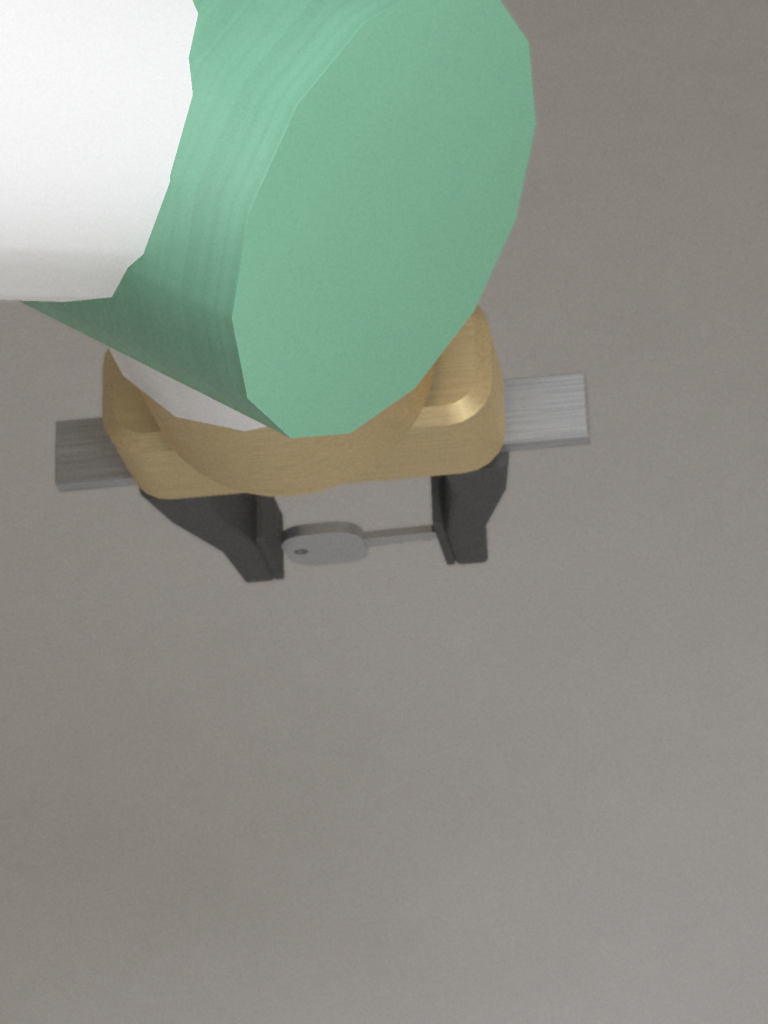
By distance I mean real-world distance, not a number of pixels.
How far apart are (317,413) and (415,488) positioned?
861 millimetres

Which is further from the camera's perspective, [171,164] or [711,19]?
[711,19]

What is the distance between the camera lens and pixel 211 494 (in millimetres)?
756

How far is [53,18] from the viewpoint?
54.5 centimetres

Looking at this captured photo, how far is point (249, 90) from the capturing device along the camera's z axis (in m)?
0.564

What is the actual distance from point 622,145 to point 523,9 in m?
0.168

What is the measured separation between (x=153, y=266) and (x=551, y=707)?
30.92 inches

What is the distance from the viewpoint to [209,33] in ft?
1.882

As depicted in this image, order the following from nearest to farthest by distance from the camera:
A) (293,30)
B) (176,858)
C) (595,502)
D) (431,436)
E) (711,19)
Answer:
(293,30), (431,436), (176,858), (595,502), (711,19)

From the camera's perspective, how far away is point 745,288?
1.624 metres

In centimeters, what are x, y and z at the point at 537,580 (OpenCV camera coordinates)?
(7.1, 3.2, 141.6)

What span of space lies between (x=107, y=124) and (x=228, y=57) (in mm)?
30

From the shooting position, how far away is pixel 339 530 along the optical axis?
822mm

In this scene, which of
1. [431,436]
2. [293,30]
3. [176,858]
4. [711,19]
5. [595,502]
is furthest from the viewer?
[711,19]

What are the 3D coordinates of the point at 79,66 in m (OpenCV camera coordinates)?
(-0.054, -0.080, 0.547)

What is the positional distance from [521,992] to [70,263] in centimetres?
68.7

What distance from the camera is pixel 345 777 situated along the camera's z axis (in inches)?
51.25

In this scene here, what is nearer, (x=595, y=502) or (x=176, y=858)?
(x=176, y=858)

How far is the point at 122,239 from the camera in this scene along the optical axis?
0.572 m

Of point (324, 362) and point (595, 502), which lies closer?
point (324, 362)

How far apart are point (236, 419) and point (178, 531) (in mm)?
767

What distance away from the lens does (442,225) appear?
0.618 meters

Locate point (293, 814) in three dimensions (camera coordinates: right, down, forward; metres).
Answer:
(-0.038, 0.126, 1.282)
